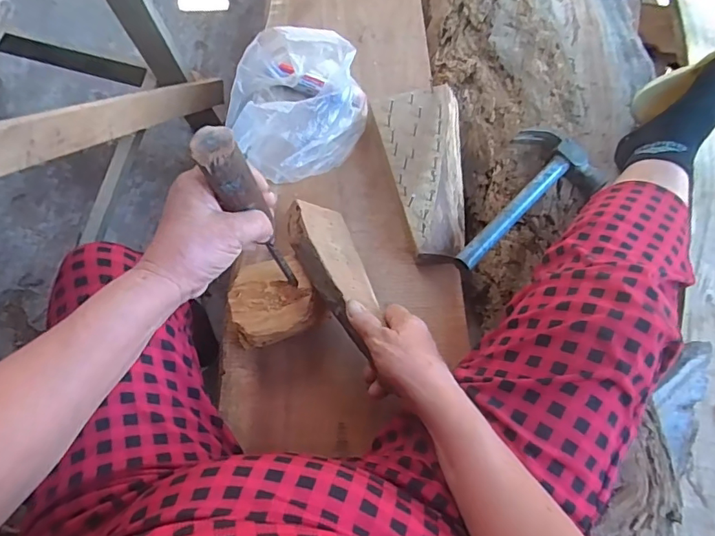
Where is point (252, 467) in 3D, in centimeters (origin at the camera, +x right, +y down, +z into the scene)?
(-7.1, 13.5, 33.4)

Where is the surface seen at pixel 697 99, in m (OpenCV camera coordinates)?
(0.461, -0.229, 0.668)

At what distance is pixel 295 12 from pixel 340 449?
697 mm

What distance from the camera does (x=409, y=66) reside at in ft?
2.46

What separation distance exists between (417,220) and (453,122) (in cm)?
18.3

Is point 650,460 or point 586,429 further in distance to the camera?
point 650,460

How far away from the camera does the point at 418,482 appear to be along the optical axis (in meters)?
0.38

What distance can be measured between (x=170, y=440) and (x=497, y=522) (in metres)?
0.27

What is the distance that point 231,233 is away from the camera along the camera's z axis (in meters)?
0.35

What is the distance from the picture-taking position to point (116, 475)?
39.0 cm

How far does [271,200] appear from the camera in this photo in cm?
41.5

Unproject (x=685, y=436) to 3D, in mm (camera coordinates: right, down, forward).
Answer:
(358, 184, 537)

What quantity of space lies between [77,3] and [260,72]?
2.492 feet

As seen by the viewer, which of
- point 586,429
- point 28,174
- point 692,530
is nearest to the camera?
point 586,429

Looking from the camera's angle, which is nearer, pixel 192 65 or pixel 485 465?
pixel 485 465

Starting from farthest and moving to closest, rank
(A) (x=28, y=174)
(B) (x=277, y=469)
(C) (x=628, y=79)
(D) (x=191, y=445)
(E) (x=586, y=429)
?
(A) (x=28, y=174) → (C) (x=628, y=79) → (D) (x=191, y=445) → (E) (x=586, y=429) → (B) (x=277, y=469)

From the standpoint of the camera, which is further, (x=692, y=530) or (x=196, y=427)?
(x=692, y=530)

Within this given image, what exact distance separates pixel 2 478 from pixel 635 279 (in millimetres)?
469

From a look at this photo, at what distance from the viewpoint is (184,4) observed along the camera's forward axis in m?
1.18

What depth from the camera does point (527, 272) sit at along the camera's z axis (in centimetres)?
57.6

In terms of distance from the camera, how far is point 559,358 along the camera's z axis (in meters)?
0.40

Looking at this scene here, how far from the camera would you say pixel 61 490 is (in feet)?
1.26

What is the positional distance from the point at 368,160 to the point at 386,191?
0.06 m
